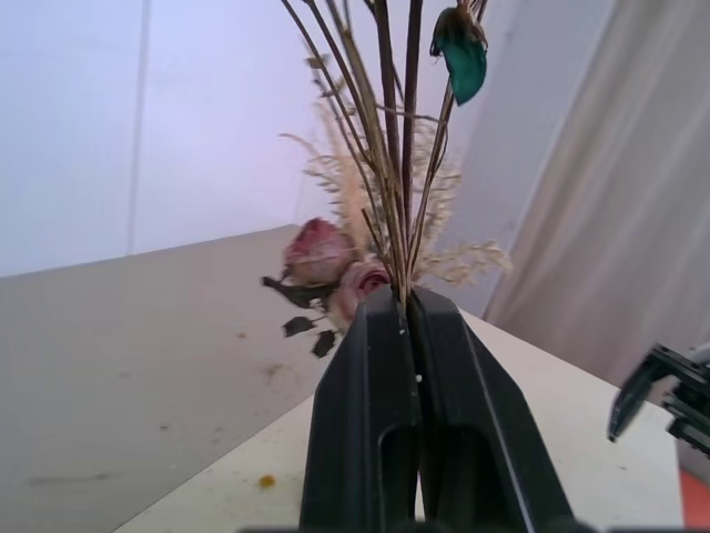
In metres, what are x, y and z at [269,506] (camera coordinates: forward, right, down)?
(0.364, -0.073, 0.200)

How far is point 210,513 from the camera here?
1.134 ft

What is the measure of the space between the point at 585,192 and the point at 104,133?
128.3 centimetres

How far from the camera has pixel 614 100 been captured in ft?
3.986

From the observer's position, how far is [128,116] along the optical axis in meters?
0.579

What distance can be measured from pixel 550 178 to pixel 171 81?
1152 millimetres

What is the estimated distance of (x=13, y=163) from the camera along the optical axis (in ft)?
1.637

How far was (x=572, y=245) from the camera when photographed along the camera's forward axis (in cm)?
140.2

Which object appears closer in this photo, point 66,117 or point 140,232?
point 66,117

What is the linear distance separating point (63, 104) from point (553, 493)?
631mm

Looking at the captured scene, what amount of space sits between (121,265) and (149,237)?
64mm

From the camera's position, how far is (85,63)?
0.514 meters

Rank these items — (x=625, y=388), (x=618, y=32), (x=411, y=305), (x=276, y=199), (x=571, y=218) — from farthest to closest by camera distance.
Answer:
(x=571, y=218) > (x=618, y=32) > (x=276, y=199) > (x=625, y=388) > (x=411, y=305)

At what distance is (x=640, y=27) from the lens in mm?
1137

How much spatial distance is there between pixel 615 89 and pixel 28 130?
53.08 inches

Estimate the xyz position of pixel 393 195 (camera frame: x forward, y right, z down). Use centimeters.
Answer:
(9.1, 0.8, -1.5)

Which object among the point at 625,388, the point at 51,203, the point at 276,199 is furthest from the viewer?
the point at 276,199

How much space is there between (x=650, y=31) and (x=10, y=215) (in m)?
1.442

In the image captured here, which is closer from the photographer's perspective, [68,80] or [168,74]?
[68,80]

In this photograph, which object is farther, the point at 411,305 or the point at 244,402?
the point at 244,402

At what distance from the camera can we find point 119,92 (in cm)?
55.8

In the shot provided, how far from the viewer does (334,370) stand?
0.074 m

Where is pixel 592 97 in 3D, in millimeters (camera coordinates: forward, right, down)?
(1237, 673, -489)
